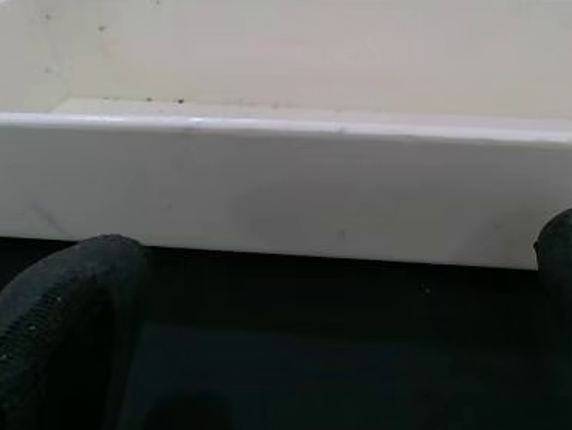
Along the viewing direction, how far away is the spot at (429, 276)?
about 0.121 metres
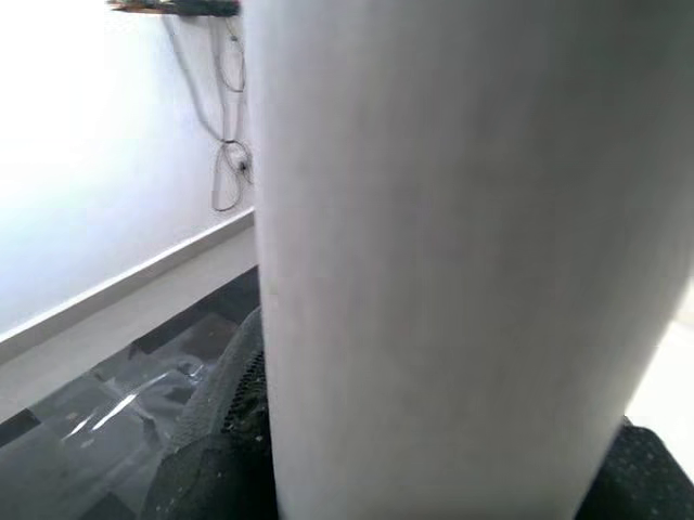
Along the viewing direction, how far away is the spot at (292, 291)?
about 0.051 metres
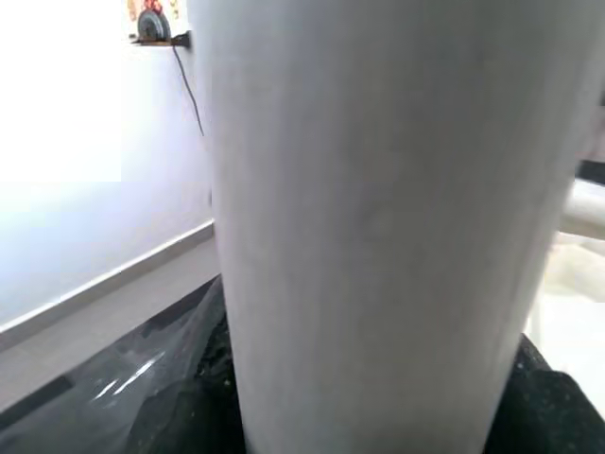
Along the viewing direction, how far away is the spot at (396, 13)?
about 0.036 metres
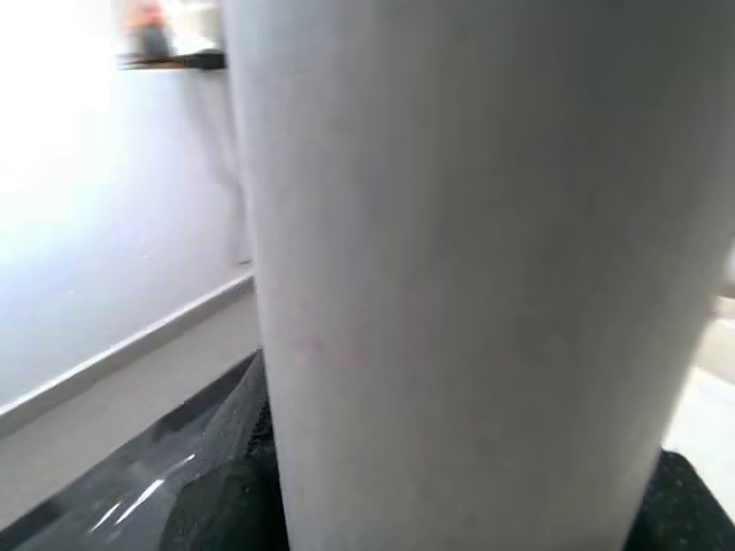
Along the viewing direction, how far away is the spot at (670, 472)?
about 0.067 metres
